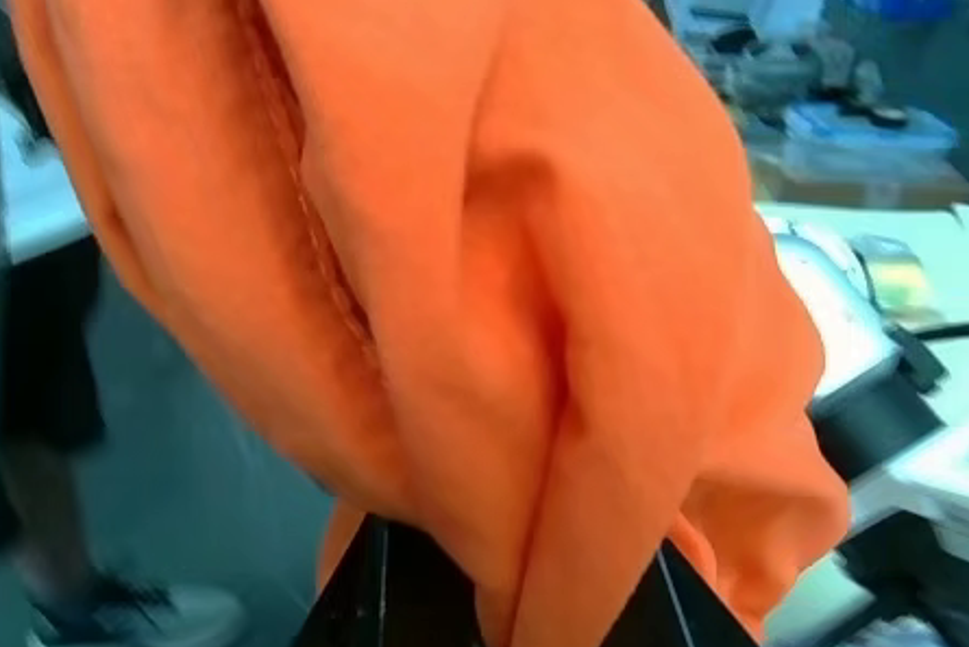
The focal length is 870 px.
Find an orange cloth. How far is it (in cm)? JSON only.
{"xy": [393, 151], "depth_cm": 6.1}
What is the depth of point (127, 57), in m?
0.065
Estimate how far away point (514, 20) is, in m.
0.069
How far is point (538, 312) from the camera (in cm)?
6.1
